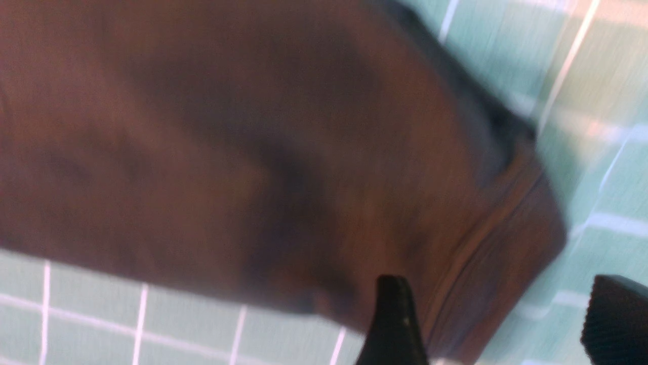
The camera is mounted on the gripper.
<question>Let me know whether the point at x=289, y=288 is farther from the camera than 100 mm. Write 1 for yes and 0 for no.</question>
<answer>1</answer>
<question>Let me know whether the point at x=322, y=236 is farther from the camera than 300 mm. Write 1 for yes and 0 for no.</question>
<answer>0</answer>
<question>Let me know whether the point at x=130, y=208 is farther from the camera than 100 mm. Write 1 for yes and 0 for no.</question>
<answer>1</answer>
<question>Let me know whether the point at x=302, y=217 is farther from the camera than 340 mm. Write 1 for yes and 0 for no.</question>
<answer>0</answer>
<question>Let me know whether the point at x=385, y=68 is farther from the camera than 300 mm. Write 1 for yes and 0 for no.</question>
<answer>0</answer>
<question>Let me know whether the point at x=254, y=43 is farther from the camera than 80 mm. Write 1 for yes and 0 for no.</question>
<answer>1</answer>
